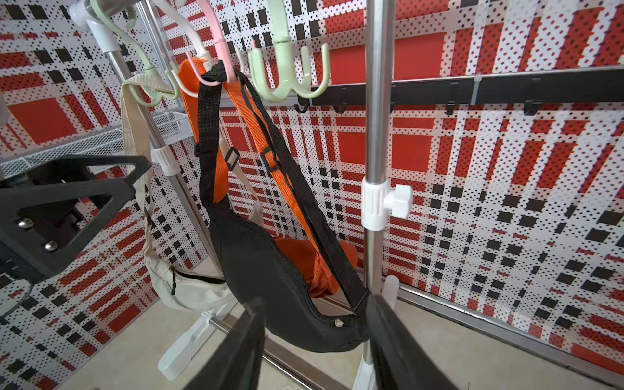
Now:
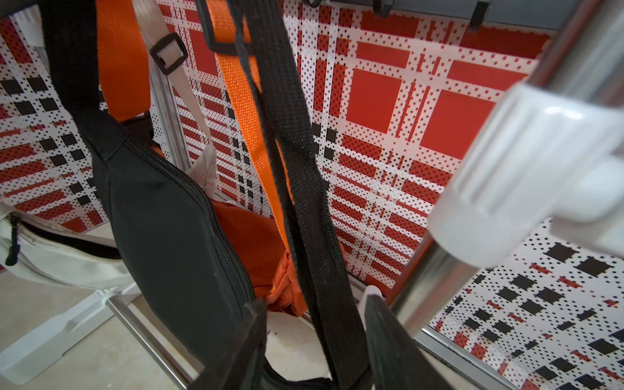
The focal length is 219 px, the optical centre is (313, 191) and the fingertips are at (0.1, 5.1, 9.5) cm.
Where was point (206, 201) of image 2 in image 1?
[269, 238]
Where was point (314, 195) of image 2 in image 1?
[320, 219]
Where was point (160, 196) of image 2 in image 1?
[245, 239]
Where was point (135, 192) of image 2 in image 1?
[234, 239]
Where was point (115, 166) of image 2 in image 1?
[223, 228]
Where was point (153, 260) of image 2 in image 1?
[245, 277]
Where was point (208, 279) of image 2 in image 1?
[278, 281]
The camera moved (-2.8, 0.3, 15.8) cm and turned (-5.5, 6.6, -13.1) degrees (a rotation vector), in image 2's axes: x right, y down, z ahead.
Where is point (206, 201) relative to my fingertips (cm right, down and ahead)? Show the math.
In image 1: (269, 238)
Lens distortion: small
With the camera's turn undone = (269, 238) rotated by (5.5, -6.6, 13.1) degrees = (236, 203)
Parallax in x = 236 − 206 = 30 px
Pixels from centre = 236 − 313 = -77 px
Depth = (focal length × move right − pixels from centre × move ahead) / parallax = (219 × (-2.8) − (-77) × 15.8) / 30 = (-613.2 − (-1216.6)) / 30 = 603.4 / 30 = 20.1 cm
Right of the camera ≈ -10.0 cm
Down from the camera ≈ 0.8 cm
Offset = (right, down, depth) − fingertips = (-10.0, 0.8, 20.1) − (0.1, 5.1, 9.5) = (-10.1, -4.3, 10.6) cm
Would the fingertips close on that exact spot? no
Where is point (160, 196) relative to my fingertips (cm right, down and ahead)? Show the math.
In image 1: (245, 239)
Lens distortion: small
With the camera's turn undone = (245, 239) rotated by (5.5, -6.6, 13.1) degrees = (210, 199)
Parallax in x = 210 − 160 = 50 px
Pixels from centre = 210 − 313 = -103 px
Depth = (focal length × move right − pixels from centre × move ahead) / parallax = (219 × (-2.8) − (-103) × 15.8) / 50 = (-613.2 − (-1627.4)) / 50 = 1014.2 / 50 = 20.3 cm
Right of the camera = (x − centre x) × depth / focal length = (160 − 313) × 20.3 / 219 = -14.2 cm
Down from the camera = (y − centre y) × depth / focal length = (196 − 191) × 20.3 / 219 = 0.5 cm
Offset = (right, down, depth) − fingertips = (-14.2, 0.5, 20.3) − (0.1, 5.1, 9.5) = (-14.3, -4.6, 10.8) cm
Would the fingertips close on that exact spot? no
